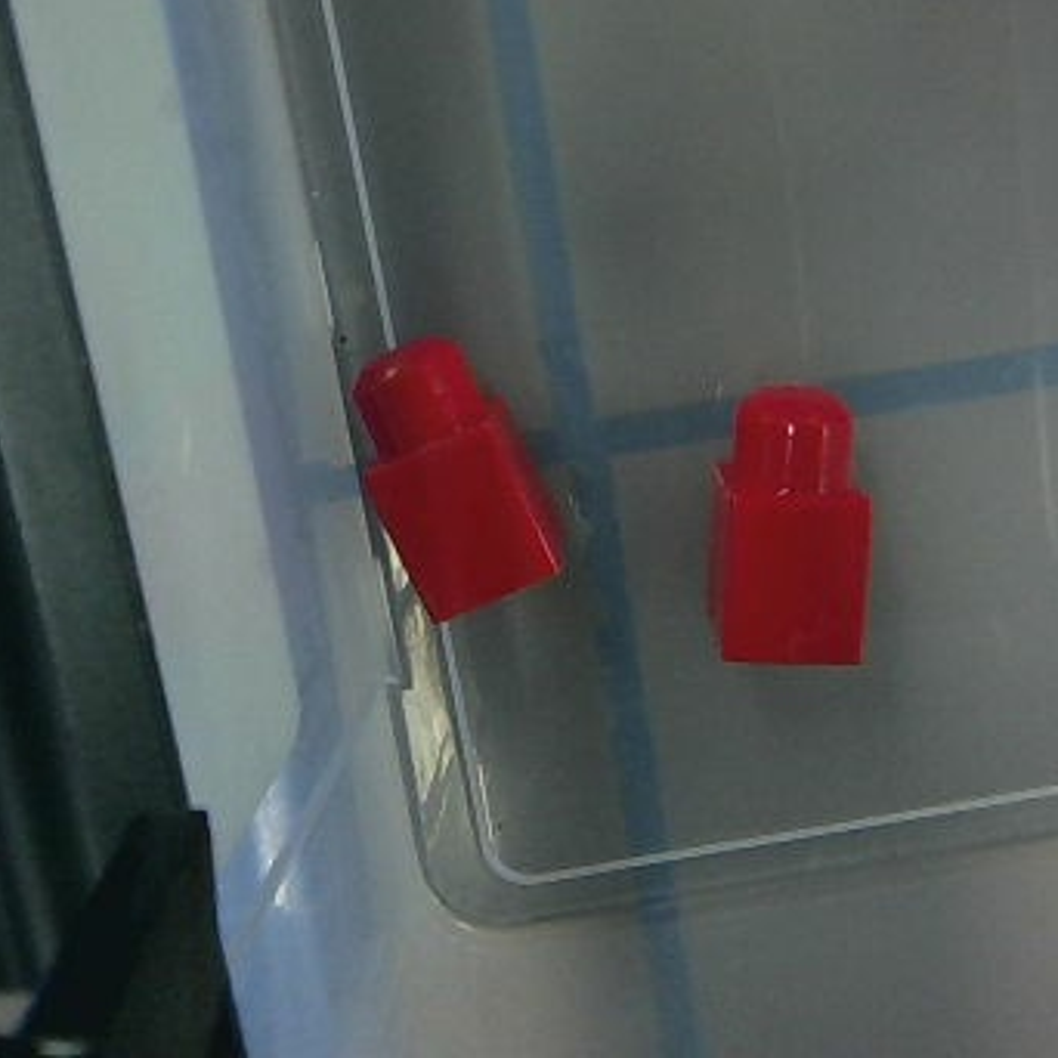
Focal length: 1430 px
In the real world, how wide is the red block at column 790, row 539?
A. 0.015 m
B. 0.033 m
B. 0.033 m
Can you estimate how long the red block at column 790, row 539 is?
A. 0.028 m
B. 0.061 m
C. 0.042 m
B. 0.061 m
